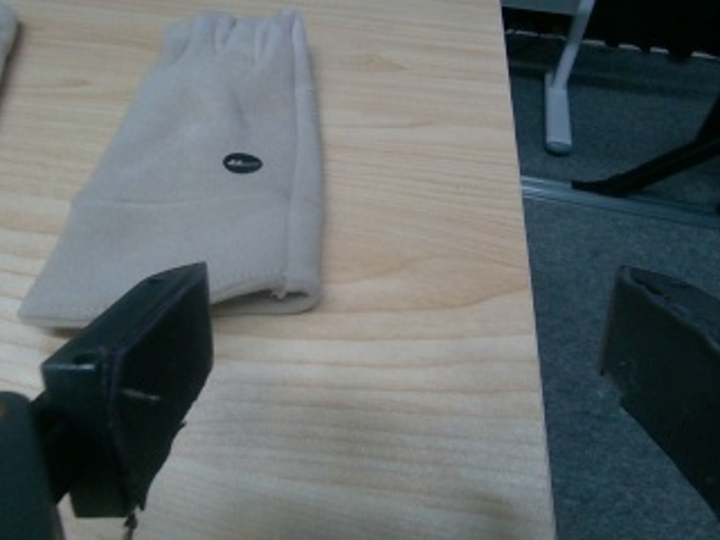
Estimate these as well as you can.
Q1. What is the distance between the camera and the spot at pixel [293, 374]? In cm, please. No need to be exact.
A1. Roughly 14 centimetres

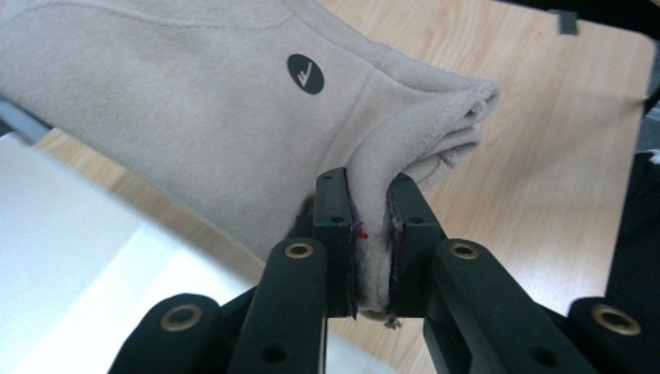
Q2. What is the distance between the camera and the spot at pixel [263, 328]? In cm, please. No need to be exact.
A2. Roughly 5 centimetres

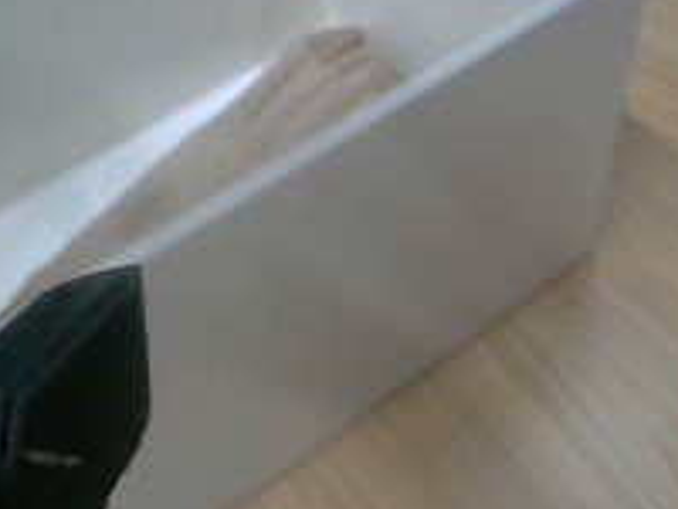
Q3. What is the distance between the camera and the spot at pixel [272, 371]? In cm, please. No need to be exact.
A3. Roughly 23 centimetres

